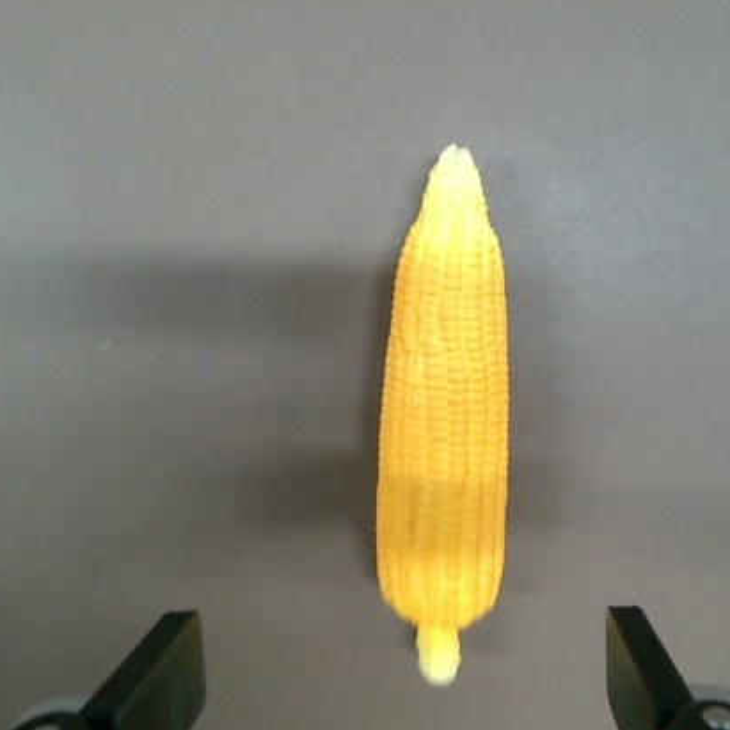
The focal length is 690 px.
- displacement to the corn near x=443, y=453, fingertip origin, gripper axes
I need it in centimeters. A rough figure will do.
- right by 1 cm; up by 2 cm; forward by 8 cm
